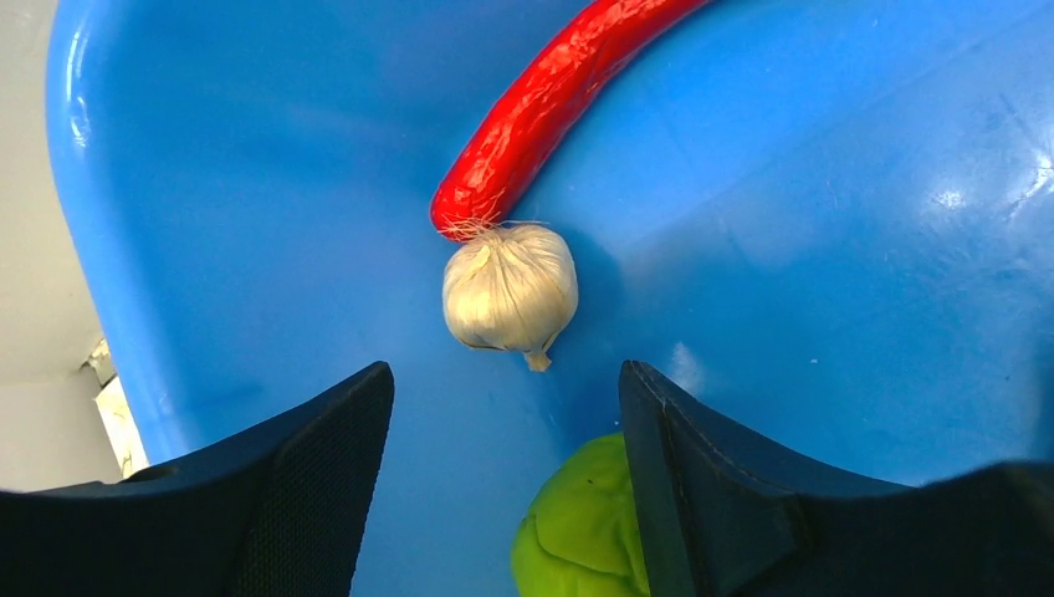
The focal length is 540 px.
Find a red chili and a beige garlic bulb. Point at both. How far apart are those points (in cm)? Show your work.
Red chili: at (536, 112), depth ~ 17.7 cm
Beige garlic bulb: at (510, 280), depth ~ 16.8 cm
Difference in the image plane ~ 5.6 cm
Depth difference = 17.7 - 16.8 = 0.9 cm
Distance = sqrt(difference in the image plane**2 + depth difference**2) = sqrt(5.6**2 + 0.9**2) = 5.7 cm
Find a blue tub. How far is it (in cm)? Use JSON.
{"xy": [792, 192], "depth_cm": 16.4}
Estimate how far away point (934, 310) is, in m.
0.149
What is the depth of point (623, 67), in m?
0.177
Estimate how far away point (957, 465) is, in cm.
15.0
